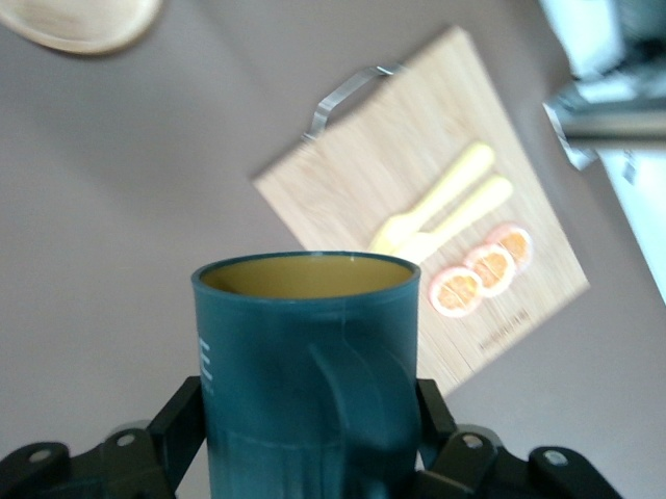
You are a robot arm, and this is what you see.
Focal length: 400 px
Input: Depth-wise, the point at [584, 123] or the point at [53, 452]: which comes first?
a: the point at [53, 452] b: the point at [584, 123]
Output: a
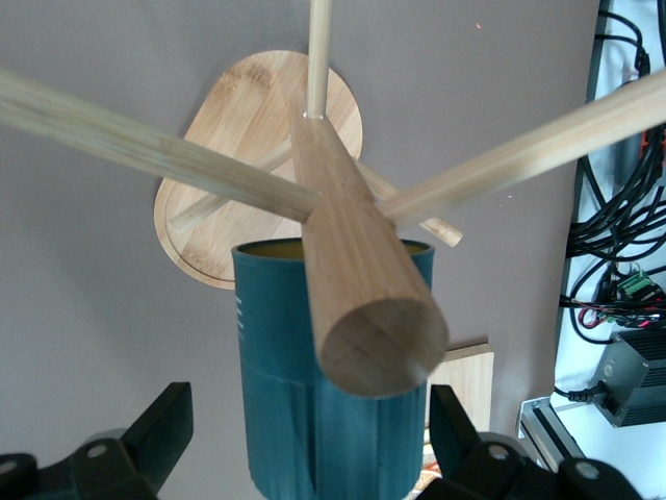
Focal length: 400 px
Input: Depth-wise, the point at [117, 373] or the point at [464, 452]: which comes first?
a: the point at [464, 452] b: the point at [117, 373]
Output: a
